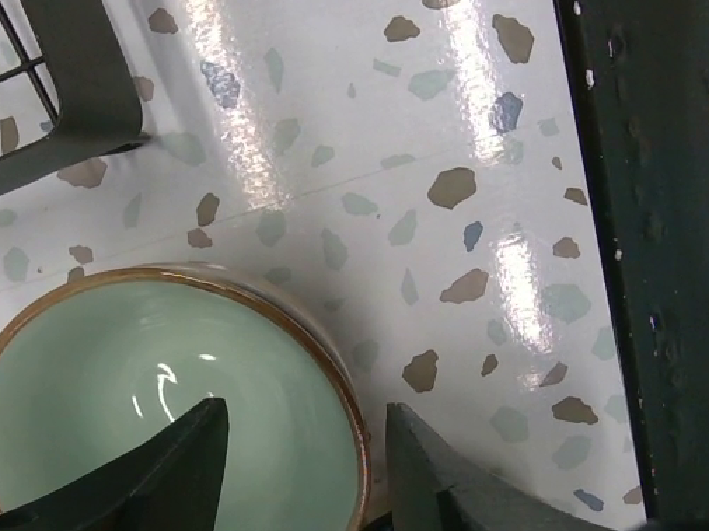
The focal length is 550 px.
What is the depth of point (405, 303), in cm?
22.7
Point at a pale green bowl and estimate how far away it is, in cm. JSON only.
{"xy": [116, 352], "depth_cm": 19.8}
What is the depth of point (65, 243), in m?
0.228
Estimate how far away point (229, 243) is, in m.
0.224
